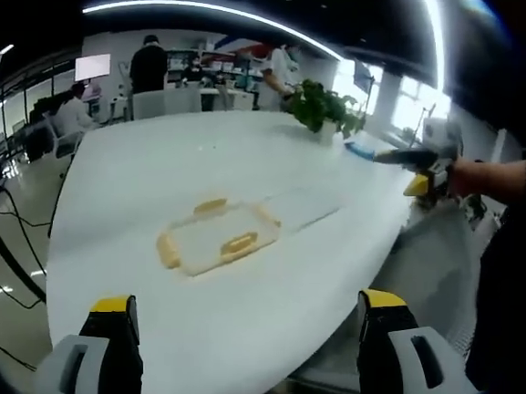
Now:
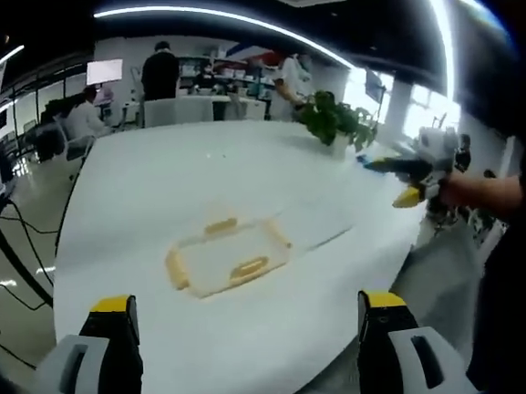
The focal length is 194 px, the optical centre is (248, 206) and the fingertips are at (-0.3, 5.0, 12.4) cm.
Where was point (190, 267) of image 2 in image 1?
[181, 247]
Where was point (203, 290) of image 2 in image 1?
[194, 268]
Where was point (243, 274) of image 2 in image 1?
[233, 250]
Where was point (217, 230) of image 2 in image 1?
[206, 209]
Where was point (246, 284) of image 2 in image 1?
[237, 261]
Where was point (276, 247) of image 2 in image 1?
[265, 225]
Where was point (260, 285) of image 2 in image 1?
[251, 263]
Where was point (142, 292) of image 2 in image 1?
[134, 274]
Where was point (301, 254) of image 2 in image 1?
[291, 233]
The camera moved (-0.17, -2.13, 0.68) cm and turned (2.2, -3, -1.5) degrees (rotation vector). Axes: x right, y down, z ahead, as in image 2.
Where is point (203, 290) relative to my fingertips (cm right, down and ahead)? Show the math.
Match in image 1: (194, 268)
Lens distortion: too large to triangulate
Depth by eye ≈ 24.8 cm
Right of the camera ≈ -6.2 cm
Down from the camera ≈ 11.8 cm
From the fingertips = (right, down, depth) − fingertips = (-6.2, 11.8, 24.8) − (-0.3, 5.0, 12.4) = (-5.9, 6.8, 12.4) cm
If I closed now, would that point be between the fingertips? no
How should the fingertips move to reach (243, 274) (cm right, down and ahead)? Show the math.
Match in image 1: (233, 250)
Lens distortion: too large to triangulate
Depth by eye ≈ 26.2 cm
Right of the camera ≈ -0.6 cm
Down from the camera ≈ 9.5 cm
From the fingertips = (right, down, depth) − fingertips = (-0.6, 9.5, 26.2) − (-0.3, 5.0, 12.4) = (-0.3, 4.5, 13.8) cm
If I closed now, would that point be between the fingertips? no
